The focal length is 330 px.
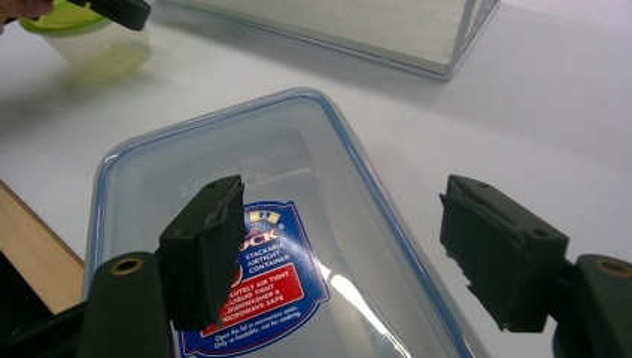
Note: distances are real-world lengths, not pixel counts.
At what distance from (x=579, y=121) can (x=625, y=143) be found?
31mm

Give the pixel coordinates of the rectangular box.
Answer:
(298, 246)

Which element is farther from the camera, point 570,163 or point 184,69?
point 184,69

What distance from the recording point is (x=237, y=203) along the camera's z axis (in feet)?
0.309

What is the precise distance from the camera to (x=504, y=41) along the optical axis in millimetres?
302

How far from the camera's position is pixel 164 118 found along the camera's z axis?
0.286 m

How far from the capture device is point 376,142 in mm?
244

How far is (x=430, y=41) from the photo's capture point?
0.290 metres

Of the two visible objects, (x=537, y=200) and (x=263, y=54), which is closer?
(x=537, y=200)

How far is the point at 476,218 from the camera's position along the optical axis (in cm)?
8.0

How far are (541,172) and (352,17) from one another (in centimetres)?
22.6

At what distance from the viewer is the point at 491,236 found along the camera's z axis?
7.5 centimetres

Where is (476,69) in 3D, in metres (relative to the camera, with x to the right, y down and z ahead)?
(0.141, -0.096, 0.282)

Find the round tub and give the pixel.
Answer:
(93,45)

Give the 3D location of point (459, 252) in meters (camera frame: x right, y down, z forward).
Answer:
(0.040, 0.020, 0.089)

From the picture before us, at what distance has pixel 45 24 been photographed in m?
0.282

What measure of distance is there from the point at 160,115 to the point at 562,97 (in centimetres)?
33.6

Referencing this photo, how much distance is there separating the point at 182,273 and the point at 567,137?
0.270 meters
